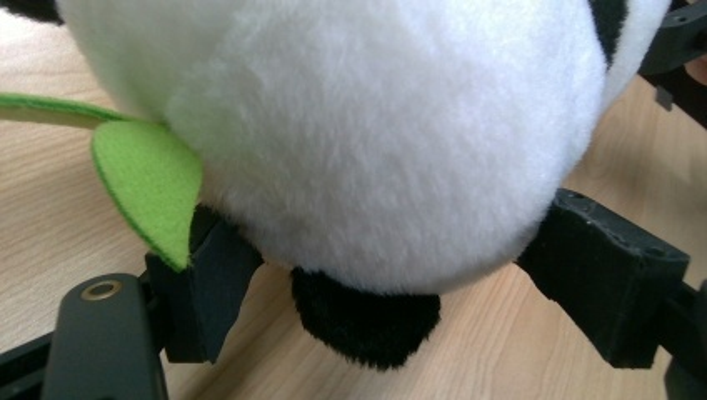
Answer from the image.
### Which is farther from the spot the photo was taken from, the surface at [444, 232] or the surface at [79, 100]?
The surface at [79, 100].

